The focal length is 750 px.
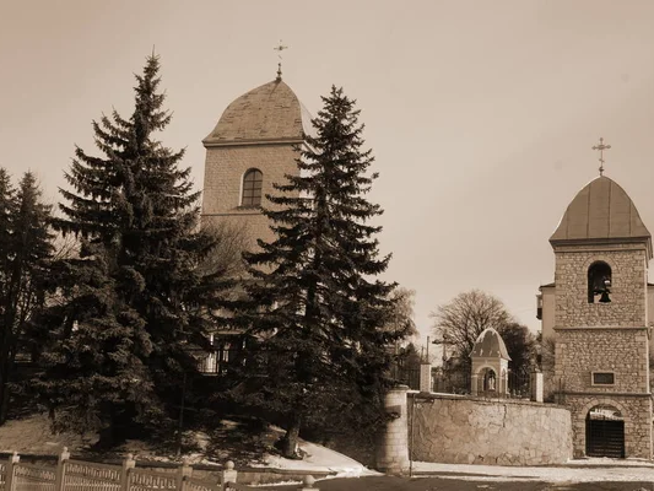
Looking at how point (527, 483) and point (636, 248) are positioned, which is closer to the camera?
point (527, 483)

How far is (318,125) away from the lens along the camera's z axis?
20.2 metres

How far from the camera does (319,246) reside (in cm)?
1922

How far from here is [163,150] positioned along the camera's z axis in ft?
66.1

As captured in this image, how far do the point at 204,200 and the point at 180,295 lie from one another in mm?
14812

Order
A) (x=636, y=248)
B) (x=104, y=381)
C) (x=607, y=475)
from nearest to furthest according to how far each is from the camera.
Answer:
(x=104, y=381), (x=607, y=475), (x=636, y=248)

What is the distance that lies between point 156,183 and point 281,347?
5582 millimetres

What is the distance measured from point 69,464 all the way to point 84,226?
922cm

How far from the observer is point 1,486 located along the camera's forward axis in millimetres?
11732

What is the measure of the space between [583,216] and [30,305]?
2109 centimetres

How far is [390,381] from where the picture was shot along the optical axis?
19.4 meters

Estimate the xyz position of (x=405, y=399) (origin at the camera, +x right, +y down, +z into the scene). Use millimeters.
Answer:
(2106, 4130, 20223)

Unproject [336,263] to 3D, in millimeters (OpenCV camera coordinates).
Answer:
(253, 459, 19452)

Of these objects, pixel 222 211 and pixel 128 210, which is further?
pixel 222 211

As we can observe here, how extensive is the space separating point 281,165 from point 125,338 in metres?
16.6

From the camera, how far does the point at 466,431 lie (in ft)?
73.2

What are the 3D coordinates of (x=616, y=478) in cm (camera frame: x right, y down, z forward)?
(766, 615, 1993)

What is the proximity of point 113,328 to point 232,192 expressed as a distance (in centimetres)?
1644

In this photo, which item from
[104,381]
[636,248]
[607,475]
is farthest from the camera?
[636,248]

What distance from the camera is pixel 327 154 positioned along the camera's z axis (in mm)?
19953

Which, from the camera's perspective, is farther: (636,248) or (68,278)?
(636,248)

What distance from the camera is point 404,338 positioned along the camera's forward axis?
19.8 metres

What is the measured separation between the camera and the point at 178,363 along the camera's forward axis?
738 inches
